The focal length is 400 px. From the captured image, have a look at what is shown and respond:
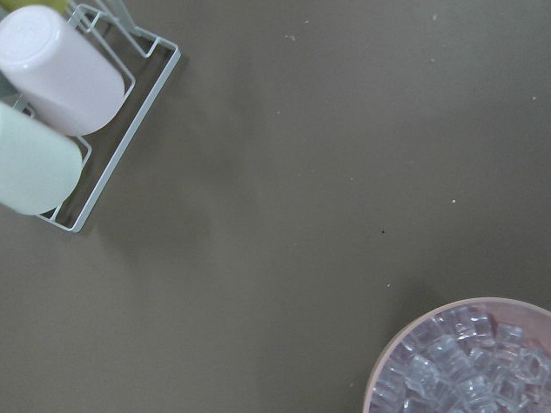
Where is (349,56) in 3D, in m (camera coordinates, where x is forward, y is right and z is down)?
(0.460, 0.084, -0.171)

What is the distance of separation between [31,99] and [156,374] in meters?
0.270

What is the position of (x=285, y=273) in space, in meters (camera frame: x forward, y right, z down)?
(0.411, 0.010, 0.068)

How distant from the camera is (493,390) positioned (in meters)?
0.338

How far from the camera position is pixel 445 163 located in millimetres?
433

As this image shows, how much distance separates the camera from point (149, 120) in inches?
17.62

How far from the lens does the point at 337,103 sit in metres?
0.449

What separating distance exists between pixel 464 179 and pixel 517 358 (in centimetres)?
18.1

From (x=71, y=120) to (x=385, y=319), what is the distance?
0.339 meters

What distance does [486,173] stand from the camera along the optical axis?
43.1cm

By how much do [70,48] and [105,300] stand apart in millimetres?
240

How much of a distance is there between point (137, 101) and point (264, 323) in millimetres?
279

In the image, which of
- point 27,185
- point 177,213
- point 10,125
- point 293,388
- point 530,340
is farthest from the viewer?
point 177,213

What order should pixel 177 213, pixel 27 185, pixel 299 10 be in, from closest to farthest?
1. pixel 27 185
2. pixel 177 213
3. pixel 299 10

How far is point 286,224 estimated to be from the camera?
0.422m

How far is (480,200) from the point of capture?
1.394 feet

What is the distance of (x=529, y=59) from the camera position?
1.499ft

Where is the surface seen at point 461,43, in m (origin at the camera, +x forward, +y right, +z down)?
(0.462, 0.212, -0.187)

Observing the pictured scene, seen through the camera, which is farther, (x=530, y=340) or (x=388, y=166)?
(x=388, y=166)

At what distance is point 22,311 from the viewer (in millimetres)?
407

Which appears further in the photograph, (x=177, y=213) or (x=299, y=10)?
(x=299, y=10)

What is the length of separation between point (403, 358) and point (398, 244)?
121 millimetres

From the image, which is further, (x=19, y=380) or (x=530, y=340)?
(x=19, y=380)
